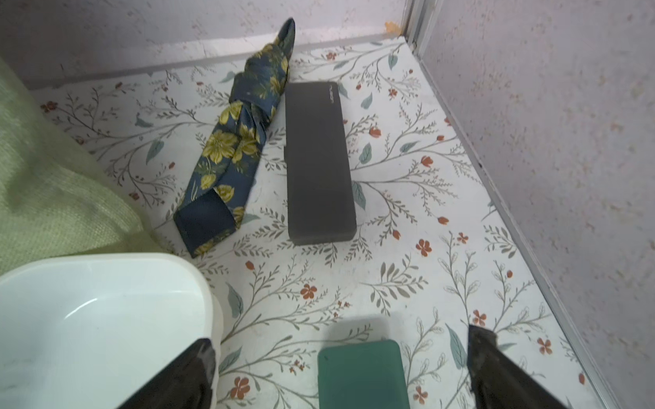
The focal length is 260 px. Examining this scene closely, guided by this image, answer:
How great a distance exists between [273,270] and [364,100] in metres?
0.242

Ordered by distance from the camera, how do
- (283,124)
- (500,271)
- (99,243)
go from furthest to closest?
(283,124)
(500,271)
(99,243)

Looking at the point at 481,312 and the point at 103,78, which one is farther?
the point at 103,78

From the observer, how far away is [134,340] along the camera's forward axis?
23.4 cm

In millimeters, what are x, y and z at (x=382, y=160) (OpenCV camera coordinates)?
(70, -51, 323)

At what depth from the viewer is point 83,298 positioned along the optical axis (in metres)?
0.238

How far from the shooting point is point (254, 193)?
30.3cm

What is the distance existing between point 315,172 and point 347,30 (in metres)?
0.288

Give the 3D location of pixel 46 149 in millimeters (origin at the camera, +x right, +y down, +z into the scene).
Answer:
(-180, -33, 179)

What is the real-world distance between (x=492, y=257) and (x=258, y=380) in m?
0.254

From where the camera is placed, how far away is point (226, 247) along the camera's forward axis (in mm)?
276

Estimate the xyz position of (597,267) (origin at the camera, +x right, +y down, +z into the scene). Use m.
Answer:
(0.275, 0.060, 0.252)

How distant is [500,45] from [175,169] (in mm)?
413

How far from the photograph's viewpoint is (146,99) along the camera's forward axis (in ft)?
1.173

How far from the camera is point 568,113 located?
25.2cm

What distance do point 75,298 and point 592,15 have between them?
19.73 inches

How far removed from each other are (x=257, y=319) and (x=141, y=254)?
108 millimetres

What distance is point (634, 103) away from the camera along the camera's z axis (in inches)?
7.93

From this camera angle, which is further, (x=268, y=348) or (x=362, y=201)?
(x=362, y=201)

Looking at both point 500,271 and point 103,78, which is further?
point 103,78

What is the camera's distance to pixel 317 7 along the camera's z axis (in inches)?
16.07

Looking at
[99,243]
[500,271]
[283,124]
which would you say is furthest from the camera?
[283,124]

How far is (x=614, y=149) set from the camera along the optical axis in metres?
0.220
